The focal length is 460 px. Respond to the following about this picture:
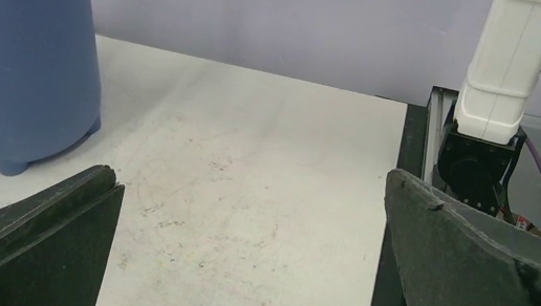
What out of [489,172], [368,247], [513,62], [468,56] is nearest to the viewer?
[513,62]

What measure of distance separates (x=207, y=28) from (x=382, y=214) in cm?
49.3

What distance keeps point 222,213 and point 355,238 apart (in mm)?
157

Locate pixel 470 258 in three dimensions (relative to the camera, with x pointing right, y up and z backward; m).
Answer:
(0.038, -0.020, -0.087)

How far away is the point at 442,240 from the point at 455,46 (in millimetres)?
697

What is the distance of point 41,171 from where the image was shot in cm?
57.3

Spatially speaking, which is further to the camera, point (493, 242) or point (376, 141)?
point (376, 141)

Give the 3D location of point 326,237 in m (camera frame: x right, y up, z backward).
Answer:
(0.064, -0.095, -0.524)

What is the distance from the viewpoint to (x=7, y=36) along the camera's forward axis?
0.440m

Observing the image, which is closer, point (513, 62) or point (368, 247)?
point (513, 62)

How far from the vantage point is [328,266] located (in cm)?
49.4

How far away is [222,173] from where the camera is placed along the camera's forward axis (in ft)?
1.945

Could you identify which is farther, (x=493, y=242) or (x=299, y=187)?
(x=299, y=187)

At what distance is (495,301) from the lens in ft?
0.256

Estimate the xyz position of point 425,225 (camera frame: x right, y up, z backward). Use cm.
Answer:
(3.8, -1.8, -11.2)

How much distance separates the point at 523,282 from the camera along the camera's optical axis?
0.070 m

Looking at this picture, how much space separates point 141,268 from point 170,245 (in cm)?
4.0

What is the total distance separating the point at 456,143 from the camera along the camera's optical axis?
44.3 centimetres

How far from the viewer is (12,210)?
10.2cm

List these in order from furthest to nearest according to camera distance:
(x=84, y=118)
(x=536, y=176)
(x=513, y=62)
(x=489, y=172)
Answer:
1. (x=536, y=176)
2. (x=84, y=118)
3. (x=489, y=172)
4. (x=513, y=62)

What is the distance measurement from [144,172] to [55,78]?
157mm

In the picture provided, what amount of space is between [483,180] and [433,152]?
208 mm

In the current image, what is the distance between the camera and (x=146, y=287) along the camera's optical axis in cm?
45.9
